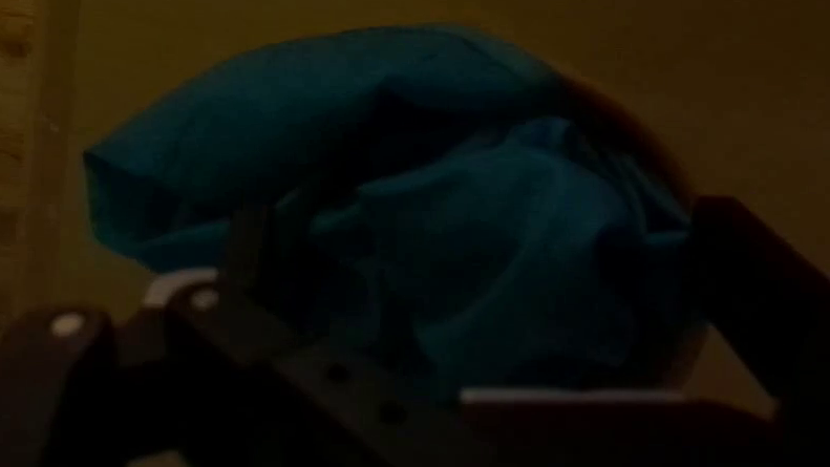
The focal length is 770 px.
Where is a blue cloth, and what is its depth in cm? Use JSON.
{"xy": [485, 249], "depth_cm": 14.5}
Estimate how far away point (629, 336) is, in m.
0.154
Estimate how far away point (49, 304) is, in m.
0.338
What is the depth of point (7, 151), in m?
1.163
